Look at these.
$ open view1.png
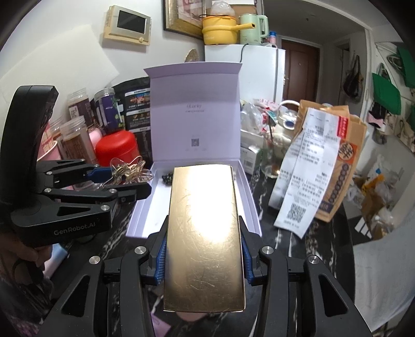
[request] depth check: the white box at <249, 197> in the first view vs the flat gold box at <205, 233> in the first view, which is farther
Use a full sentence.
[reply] Given the white box at <249, 197> in the first view and the flat gold box at <205, 233> in the first view, the farther one from the lens is the white box.
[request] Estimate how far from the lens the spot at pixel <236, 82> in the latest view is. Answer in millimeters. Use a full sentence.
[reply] Measured from the camera, the spot at pixel <236, 82> in the latest view is 343 millimeters away.
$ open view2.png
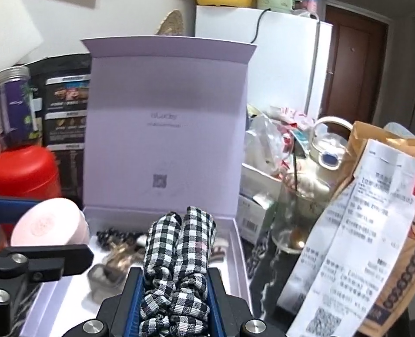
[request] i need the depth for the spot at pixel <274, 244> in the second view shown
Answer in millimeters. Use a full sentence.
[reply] The photo places the spot at pixel <274, 244> in the second view shown at a depth of 428 millimeters.
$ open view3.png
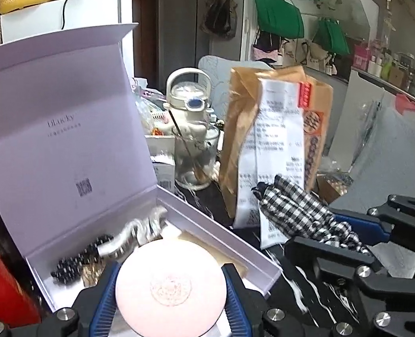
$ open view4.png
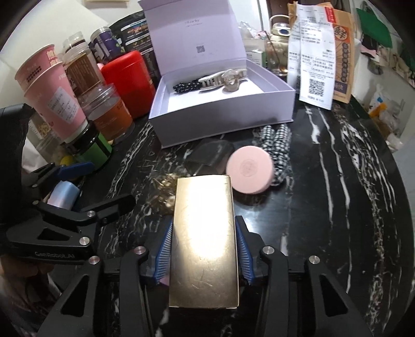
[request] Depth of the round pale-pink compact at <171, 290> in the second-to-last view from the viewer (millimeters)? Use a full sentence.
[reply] Relative to the camera, the round pale-pink compact at <171, 290> in the second-to-last view sits at a depth of 94 millimeters.
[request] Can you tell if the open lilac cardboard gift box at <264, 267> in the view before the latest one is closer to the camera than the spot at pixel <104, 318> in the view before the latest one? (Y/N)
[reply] N
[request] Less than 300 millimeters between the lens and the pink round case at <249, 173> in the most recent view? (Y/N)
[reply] Y
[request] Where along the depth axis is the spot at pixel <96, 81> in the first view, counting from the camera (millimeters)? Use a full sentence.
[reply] The distance from the camera to the spot at pixel <96, 81> in the first view is 329 millimeters.
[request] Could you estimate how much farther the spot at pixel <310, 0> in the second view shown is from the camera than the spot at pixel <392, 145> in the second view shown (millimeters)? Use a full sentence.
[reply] The depth of the spot at pixel <310, 0> in the second view shown minus the depth of the spot at pixel <392, 145> in the second view shown comes out to 671 millimeters.
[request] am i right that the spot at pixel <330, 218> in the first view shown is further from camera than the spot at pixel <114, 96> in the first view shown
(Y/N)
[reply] N
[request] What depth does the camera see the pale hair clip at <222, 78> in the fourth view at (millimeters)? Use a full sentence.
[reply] The pale hair clip at <222, 78> in the fourth view has a depth from the camera of 302 millimeters.
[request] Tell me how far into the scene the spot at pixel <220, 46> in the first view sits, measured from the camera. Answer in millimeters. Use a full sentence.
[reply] The spot at pixel <220, 46> in the first view lies at roughly 744 millimeters from the camera.
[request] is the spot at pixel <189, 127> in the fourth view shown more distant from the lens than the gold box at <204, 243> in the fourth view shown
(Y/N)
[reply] Y
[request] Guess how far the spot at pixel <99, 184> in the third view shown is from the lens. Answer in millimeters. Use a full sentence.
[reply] From the lens, the spot at pixel <99, 184> in the third view shown is about 294 millimeters away.
